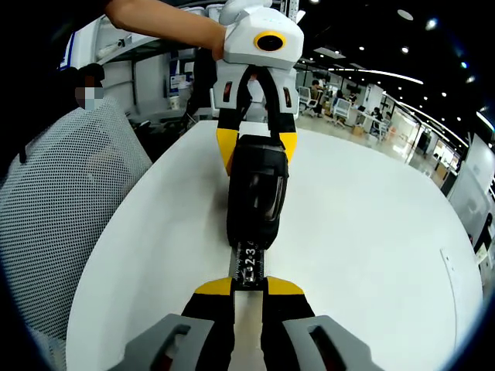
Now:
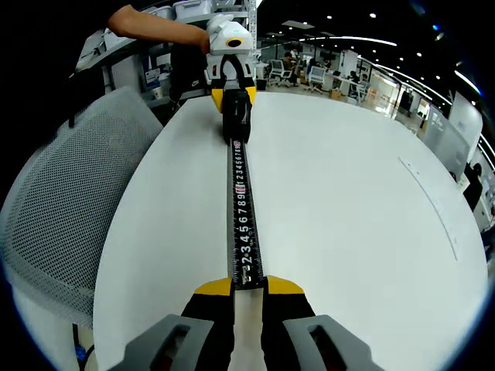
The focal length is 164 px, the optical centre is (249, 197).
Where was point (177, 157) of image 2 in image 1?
[142, 249]
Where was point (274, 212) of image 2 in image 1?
out of view
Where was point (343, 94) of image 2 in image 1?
[366, 131]
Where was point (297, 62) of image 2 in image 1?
[323, 92]
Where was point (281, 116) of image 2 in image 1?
[319, 179]
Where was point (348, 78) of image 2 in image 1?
[372, 114]
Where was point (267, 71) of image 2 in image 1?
hidden
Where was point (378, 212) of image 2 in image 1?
out of view
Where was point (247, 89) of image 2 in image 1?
[280, 136]
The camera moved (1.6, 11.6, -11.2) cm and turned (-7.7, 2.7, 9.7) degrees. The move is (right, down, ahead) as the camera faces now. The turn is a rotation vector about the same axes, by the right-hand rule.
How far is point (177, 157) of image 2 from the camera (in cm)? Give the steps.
Same point in image 1: (142, 249)
Lens distortion: too large to triangulate
Estimated depth ~ 24.3 cm
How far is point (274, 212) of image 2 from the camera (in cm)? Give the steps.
Same point in image 1: out of view, so can't triangulate
Estimated depth ~ 17.6 cm
